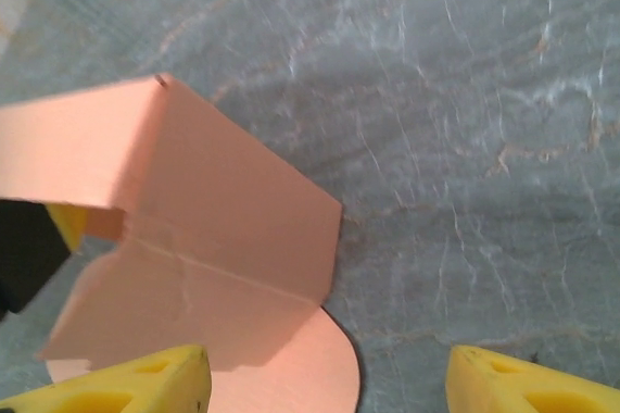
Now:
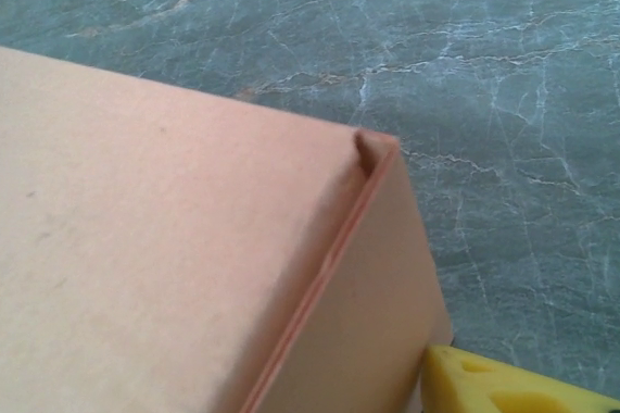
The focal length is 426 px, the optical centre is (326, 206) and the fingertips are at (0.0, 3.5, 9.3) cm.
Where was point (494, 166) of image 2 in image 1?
[377, 86]
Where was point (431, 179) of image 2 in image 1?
[340, 108]
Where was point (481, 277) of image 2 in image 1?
[375, 157]
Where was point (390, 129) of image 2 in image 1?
[310, 86]
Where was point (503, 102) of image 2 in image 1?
[379, 40]
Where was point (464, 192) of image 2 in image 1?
[360, 109]
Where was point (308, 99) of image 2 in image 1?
[259, 84]
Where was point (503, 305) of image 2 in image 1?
[389, 169]
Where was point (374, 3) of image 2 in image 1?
[290, 0]
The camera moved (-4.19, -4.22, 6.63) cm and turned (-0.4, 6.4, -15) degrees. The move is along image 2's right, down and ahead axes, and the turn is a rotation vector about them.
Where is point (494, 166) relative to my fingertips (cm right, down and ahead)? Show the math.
Match in image 1: (377, 86)
Lens distortion: small
Without the rotation = (377, 86) rotated by (0.4, -6.4, 15) degrees = (359, 95)
Disparity in x = 359 − 494 = -135 px
Pixels from centre = 359 − 326 = 33 px
Depth = (focal length × move right − pixels from centre × move ahead) ÷ disparity = (426 × (-4.19) − 33 × 6.63) ÷ (-135) = (-1784.94 − 218.79) ÷ (-135) = -2003.73 ÷ (-135) = 14.8 cm
Right of the camera = (x − centre x) × depth ÷ focal length = (494 − 326) × 14.8 ÷ 426 = 5.8 cm
Down from the camera = (y − centre y) × depth ÷ focal length = (166 − 206) × 14.8 ÷ 426 = -1.4 cm
Offset = (right, down, depth) − fingertips = (5.8, -1.4, 14.8) − (0.0, 3.5, 9.3) = (5.8, -4.9, 5.5) cm
Between the fingers? no
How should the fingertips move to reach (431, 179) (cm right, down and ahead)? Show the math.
Match in image 1: (340, 108)
Lens distortion: small
Without the rotation = (340, 108) rotated by (0.4, -6.4, 15) degrees = (318, 106)
Disparity in x = 318 − 431 = -113 px
Pixels from centre = 318 − 326 = -8 px
Depth = (focal length × move right − pixels from centre × move ahead) ÷ disparity = (426 × (-4.19) − (-8) × 6.63) ÷ (-113) = (-1784.94 − (-53.04)) ÷ (-113) = -1731.9 ÷ (-113) = 15.3 cm
Right of the camera = (x − centre x) × depth ÷ focal length = (431 − 326) × 15.3 ÷ 426 = 3.8 cm
Down from the camera = (y − centre y) × depth ÷ focal length = (179 − 206) × 15.3 ÷ 426 = -1.0 cm
Offset = (right, down, depth) − fingertips = (3.8, -1.0, 15.3) − (0.0, 3.5, 9.3) = (3.8, -4.5, 6.0) cm
Between the fingers? no
